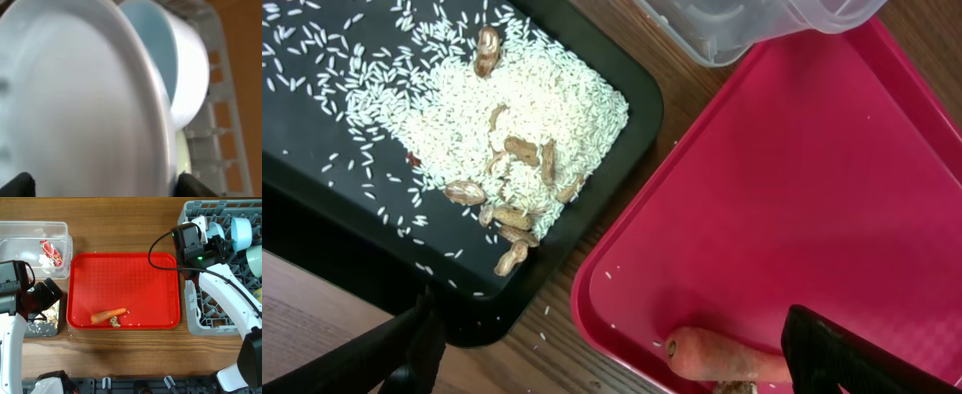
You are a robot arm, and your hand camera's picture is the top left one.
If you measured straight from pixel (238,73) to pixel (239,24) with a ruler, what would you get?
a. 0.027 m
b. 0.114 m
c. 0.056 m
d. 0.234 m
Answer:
b. 0.114 m
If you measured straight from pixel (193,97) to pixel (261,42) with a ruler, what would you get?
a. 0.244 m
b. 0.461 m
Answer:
b. 0.461 m
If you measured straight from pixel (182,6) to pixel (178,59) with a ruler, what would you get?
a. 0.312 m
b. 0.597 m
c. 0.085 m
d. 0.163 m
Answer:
a. 0.312 m
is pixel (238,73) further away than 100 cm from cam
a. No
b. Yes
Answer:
a. No
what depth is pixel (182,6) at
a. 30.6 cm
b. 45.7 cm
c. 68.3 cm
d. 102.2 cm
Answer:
b. 45.7 cm
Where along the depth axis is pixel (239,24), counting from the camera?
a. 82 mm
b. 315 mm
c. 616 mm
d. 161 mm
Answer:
c. 616 mm
